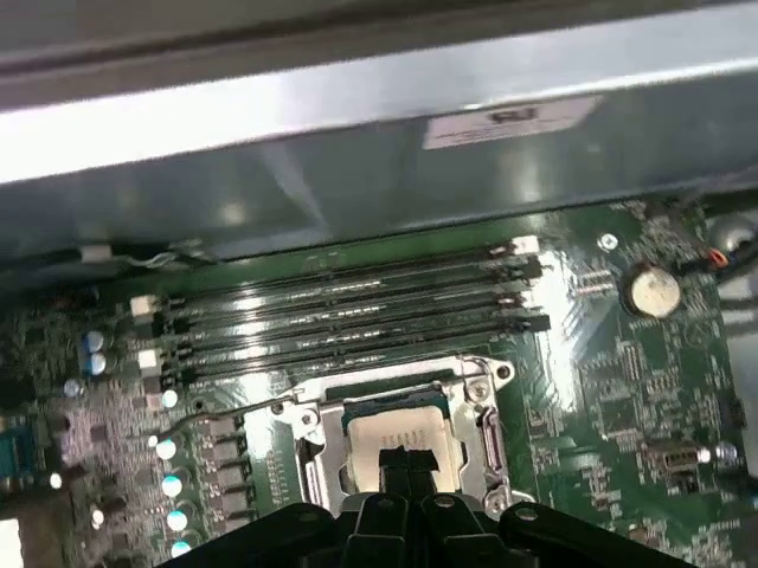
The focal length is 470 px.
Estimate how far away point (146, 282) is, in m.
0.20
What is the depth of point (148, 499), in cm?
19.3
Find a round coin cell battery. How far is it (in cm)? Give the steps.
Pixel: (648, 288)
Endpoints: (625, 292), (681, 292)
Size in pixels = 681 - 625 = 56 px
True size ~ 2.3 cm
Distance = focal length * true size / size in pixels = 470 * 2.3 / 56 = 19.3 cm
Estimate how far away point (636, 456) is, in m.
0.20
